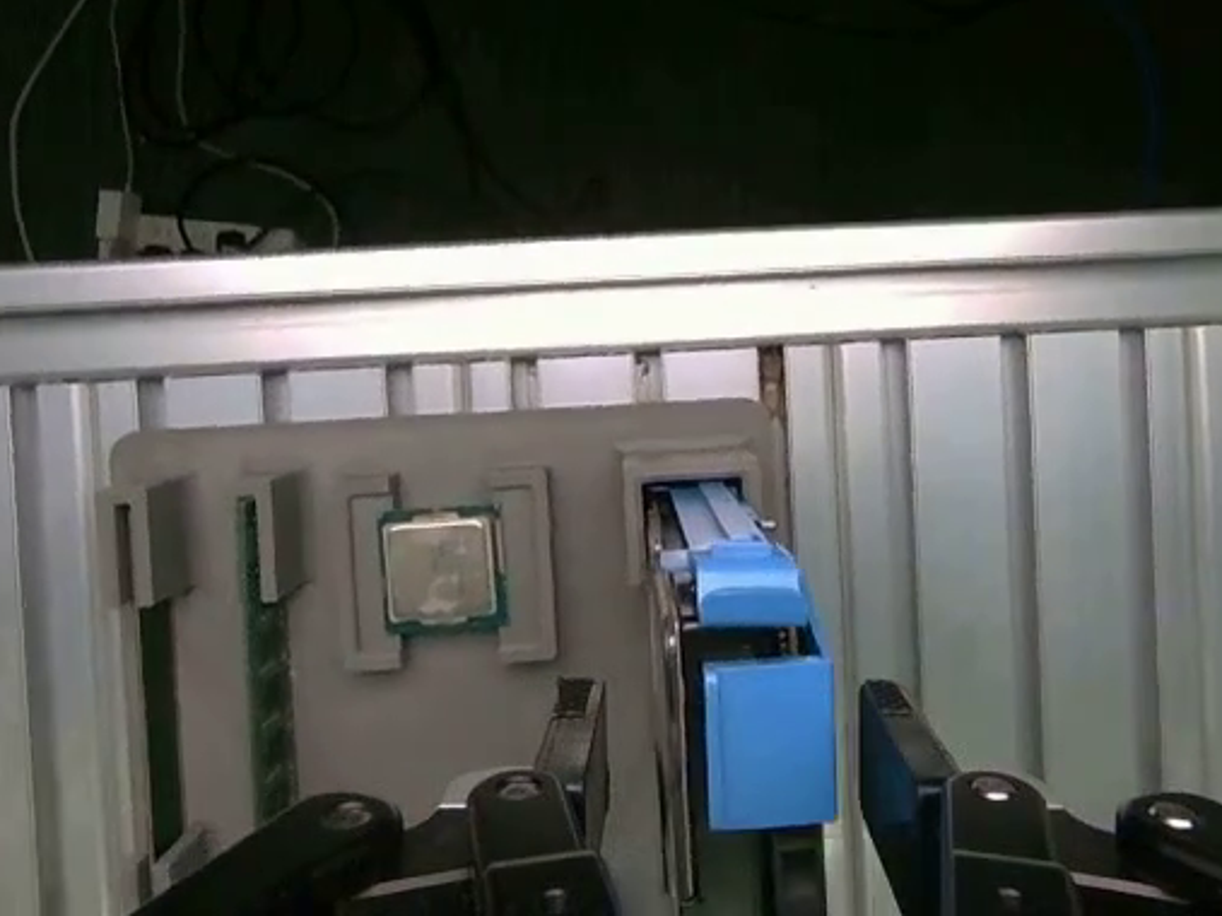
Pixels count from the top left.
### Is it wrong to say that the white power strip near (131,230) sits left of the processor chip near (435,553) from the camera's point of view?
no

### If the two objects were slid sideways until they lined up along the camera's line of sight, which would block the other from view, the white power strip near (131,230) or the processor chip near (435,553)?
the processor chip

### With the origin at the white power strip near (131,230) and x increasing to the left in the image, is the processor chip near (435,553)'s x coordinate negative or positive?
negative

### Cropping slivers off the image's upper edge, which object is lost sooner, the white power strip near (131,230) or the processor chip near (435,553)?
the white power strip

